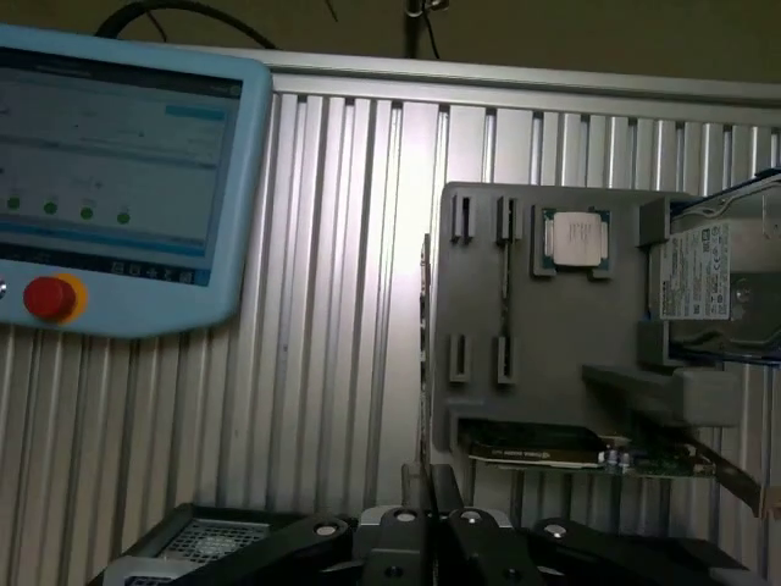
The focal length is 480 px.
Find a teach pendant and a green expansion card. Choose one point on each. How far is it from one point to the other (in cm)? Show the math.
Teach pendant: at (116, 182), depth ≈ 36.8 cm
Green expansion card: at (566, 448), depth ≈ 30.9 cm
Gap across the image ≈ 37.5 cm
Depth gap = 36.8 - 30.9 = 5.9 cm
Total distance = √(gap across the image² + depth gap²) = √(37.5² + 5.9²) = 38.0 cm
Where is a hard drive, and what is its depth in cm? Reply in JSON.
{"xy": [715, 280], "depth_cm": 29.8}
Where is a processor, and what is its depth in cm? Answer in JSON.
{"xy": [577, 238], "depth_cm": 37.5}
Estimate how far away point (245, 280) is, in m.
0.394
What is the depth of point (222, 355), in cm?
39.1
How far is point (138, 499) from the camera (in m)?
0.382
